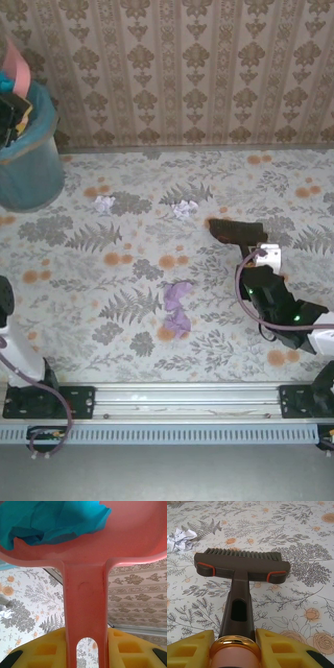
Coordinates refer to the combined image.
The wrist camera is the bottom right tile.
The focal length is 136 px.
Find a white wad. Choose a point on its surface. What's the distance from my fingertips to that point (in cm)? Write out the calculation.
Where the fingertips would meet: at (233, 636), depth ≈ 9.3 cm
White wad: at (180, 538), depth ≈ 29.7 cm
Ahead = object depth − fingertip depth = 29.7 − 9.3 = 20.4 cm
Right of the fingertips ≈ -11.4 cm
Down from the fingertips ≈ -13.6 cm
Distance = √(ahead² + right² + down²) = √(20.4² + (-11.4)² + (-13.6)²) = 27.0 cm
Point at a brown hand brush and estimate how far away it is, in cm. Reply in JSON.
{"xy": [241, 565], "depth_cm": 18.9}
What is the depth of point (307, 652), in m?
0.062
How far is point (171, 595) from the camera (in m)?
0.251
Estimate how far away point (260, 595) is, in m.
0.225
